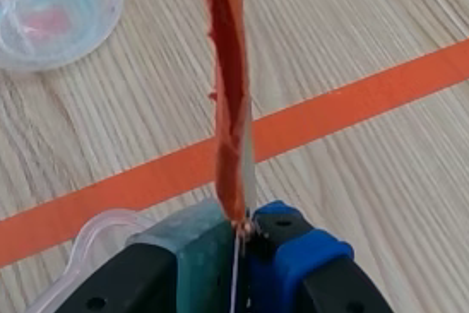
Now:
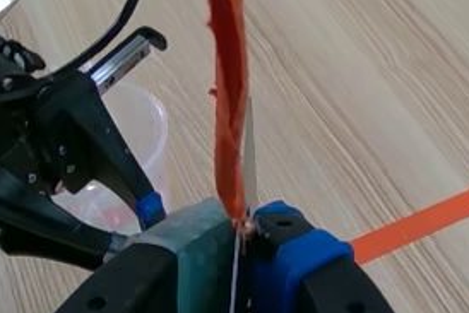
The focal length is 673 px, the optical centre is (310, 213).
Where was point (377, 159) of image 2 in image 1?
out of view
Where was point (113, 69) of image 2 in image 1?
out of view
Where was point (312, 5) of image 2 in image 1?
out of view
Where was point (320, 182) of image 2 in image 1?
out of view
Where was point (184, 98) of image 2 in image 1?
out of view
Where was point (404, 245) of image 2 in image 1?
out of view
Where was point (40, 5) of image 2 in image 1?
out of view
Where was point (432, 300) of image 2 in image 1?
out of view
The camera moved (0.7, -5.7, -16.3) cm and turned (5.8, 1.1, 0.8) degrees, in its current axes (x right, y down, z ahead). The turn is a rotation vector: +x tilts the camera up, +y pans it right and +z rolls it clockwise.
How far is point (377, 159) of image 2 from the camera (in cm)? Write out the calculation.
Same point in image 1: out of view, so can't triangulate
Depth ≈ 51.0 cm
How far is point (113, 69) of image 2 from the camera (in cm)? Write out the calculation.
Same point in image 1: out of view, so can't triangulate
Depth ≈ 30.8 cm
